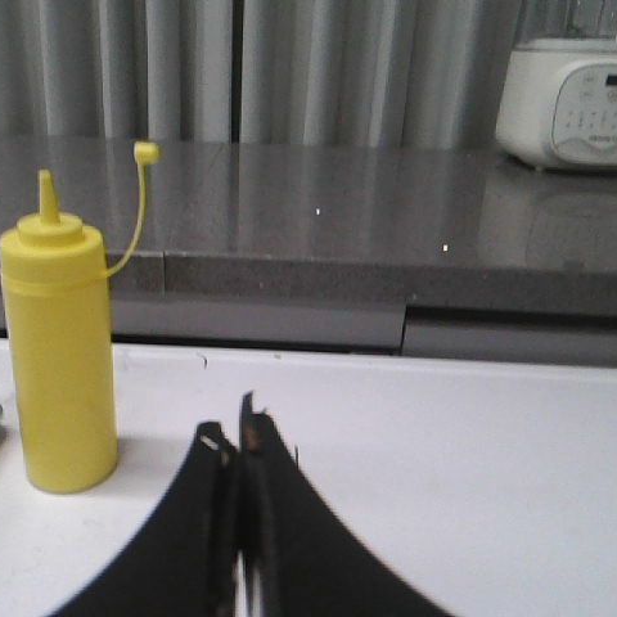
How much distance separates the camera from the bottle at (x=58, y=368)? A rough figure will do. The bottle at (x=58, y=368) sits about 39 centimetres away.
Which way, and how far, should the hand shift sideways to be centered on the bottle at (x=58, y=368)? A rough figure will do. About 11 centimetres left, I think.
